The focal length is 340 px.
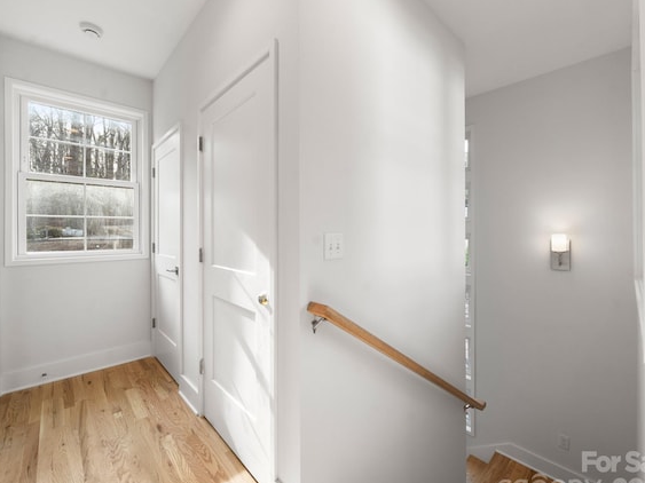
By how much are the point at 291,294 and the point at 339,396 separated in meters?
0.52

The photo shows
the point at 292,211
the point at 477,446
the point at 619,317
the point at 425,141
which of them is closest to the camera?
the point at 292,211

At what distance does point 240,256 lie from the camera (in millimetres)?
1876

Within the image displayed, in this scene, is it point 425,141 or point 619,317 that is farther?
point 619,317

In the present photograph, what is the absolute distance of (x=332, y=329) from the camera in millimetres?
1484

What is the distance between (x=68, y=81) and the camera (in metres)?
2.99

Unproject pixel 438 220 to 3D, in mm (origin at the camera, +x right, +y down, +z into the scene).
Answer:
(715, -130, 2064)

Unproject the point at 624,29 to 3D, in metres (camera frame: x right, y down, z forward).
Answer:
(2.04, -1.43, 2.23)

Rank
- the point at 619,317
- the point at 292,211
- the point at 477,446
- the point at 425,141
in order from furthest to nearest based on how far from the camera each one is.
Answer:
the point at 477,446 → the point at 619,317 → the point at 425,141 → the point at 292,211

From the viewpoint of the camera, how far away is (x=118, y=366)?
10.4 ft

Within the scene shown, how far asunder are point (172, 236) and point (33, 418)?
1509 mm

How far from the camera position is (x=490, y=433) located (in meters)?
3.20

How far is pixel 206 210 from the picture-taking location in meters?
2.25

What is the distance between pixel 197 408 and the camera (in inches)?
91.6

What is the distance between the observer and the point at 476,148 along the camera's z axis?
3294 mm

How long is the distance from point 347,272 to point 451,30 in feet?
6.18

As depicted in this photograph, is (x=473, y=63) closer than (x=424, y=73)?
No

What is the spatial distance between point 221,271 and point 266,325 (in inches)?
23.5

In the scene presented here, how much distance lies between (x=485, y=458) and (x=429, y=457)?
1744mm

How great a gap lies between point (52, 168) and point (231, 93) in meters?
2.09

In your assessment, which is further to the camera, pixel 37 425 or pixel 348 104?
pixel 37 425

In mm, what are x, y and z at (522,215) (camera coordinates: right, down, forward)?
(1806, -231, 2988)

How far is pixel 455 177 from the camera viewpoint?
2.21 metres
